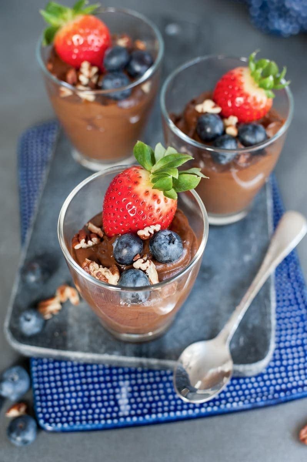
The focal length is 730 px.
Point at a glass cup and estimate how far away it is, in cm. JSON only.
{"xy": [115, 295], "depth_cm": 34.1}
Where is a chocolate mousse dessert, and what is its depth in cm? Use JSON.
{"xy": [140, 242], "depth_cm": 34.8}
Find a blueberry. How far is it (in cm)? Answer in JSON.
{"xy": [133, 282], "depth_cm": 33.7}
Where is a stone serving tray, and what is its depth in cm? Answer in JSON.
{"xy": [204, 296], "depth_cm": 42.1}
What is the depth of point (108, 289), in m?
0.337
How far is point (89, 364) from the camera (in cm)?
40.7
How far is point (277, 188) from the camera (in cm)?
48.2
